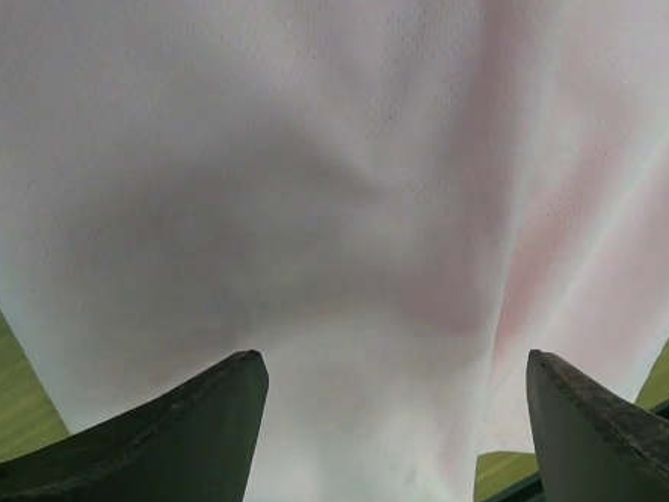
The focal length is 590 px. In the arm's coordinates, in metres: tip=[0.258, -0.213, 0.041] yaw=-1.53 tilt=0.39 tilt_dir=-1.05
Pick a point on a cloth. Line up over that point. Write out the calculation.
Cloth: pixel (388, 159)
Going straight down, the gripper lands at: (373, 313)
Error right in the image ≈ 0.006 m
Error up in the image ≈ 0.046 m
Image right, in the arm's axes = (cos(yaw), sin(yaw)) = (cos(-1.53), sin(-1.53)) = (0.041, -0.999)
Image up, in the arm's axes = (-sin(yaw), cos(yaw)) = (0.999, 0.041)
Move = error right × image right + error up × image up = 0.006 × (0.041, -0.999) + 0.046 × (0.999, 0.041) = (0.046, -0.004) m
Goal = tip + move = (0.258, -0.213) + (0.046, -0.004) = (0.304, -0.217) m
Length of the move = √(0.046² + (-0.004)²) = 0.046 m
Lined up before the move (within 0.02 m)? 0.046 ≥ 0.02, so no
